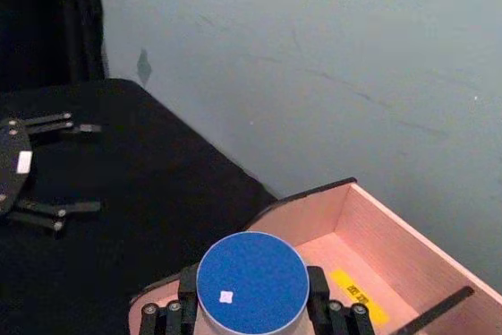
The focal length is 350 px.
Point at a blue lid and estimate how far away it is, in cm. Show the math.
Location: (252, 282)
Endpoints: (197, 284), (308, 284)
Span in pixels = 308 − 197 = 111 px
Physical span ≈ 4.5 cm
Distance = focal length × physical span ÷ span in pixels = 350 × 4.5 ÷ 111 = 14.2 cm
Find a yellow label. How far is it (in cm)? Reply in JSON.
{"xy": [358, 296], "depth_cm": 25.8}
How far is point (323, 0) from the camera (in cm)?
33.9
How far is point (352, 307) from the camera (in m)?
0.137
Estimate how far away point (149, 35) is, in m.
0.655
